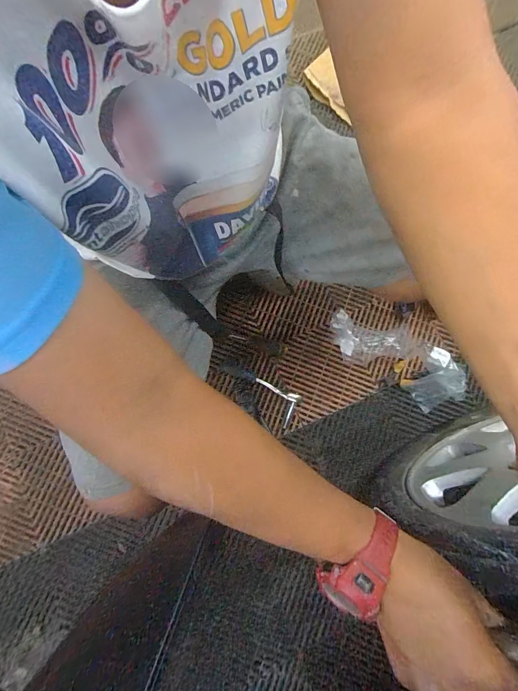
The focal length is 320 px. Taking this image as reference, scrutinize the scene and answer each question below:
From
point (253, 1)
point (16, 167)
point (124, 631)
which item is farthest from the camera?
point (124, 631)

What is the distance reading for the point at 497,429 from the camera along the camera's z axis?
0.648 m

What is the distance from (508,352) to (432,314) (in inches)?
26.18

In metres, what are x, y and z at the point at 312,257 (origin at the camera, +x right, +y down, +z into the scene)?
(0.080, -0.131, 0.476)

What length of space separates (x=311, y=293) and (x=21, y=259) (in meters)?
0.706

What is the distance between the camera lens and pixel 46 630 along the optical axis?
0.626 m

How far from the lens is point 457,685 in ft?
0.732

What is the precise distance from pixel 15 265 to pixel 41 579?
76.6 centimetres

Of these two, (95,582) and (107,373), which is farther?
(95,582)

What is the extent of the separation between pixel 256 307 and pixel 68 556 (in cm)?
66.0

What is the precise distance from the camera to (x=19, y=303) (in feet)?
0.512

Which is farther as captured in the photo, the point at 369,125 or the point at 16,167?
the point at 369,125

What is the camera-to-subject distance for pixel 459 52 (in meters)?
0.185

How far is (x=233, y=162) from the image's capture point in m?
0.298

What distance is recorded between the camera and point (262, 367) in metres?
0.762

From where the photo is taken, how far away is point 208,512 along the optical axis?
22.2 centimetres

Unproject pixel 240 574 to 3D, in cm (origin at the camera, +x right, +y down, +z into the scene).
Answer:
(-4.0, 50.3, 70.2)

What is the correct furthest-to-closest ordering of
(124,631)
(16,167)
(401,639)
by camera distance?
(124,631) → (401,639) → (16,167)

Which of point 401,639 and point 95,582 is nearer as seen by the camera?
point 401,639

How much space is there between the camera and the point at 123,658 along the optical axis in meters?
0.603

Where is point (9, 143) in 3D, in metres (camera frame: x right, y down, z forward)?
(-0.128, -0.103, 0.163)

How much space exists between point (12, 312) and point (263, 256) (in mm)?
379

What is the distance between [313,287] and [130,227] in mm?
598
